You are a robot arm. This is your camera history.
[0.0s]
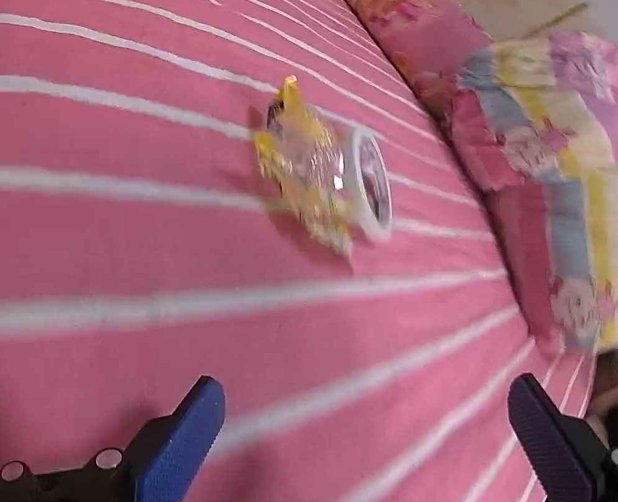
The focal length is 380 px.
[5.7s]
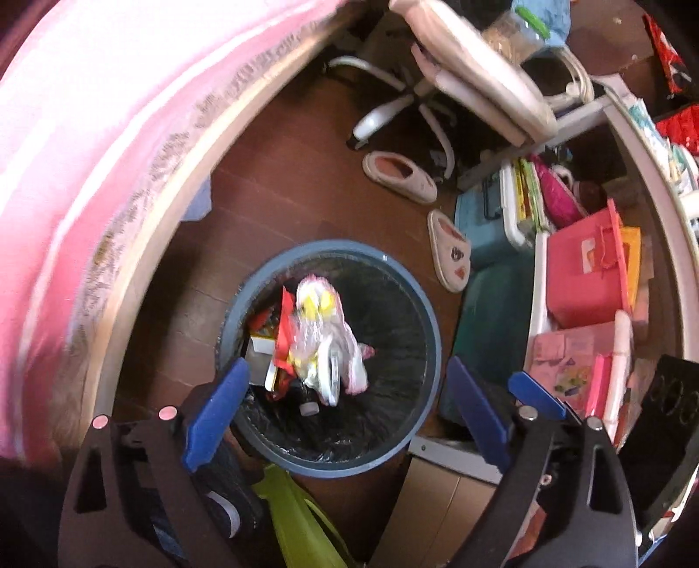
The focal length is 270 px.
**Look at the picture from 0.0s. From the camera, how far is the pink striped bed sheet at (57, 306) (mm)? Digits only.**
135

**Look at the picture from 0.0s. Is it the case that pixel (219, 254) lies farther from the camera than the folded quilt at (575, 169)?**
no

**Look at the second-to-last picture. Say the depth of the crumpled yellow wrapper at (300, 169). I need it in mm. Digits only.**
258

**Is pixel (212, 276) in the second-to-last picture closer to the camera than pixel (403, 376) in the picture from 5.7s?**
yes

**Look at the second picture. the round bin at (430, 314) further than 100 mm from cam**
yes

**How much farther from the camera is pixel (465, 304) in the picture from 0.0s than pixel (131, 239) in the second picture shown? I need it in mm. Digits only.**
197

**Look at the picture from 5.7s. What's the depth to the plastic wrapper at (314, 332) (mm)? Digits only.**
338

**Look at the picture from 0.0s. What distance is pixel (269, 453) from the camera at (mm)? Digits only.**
172

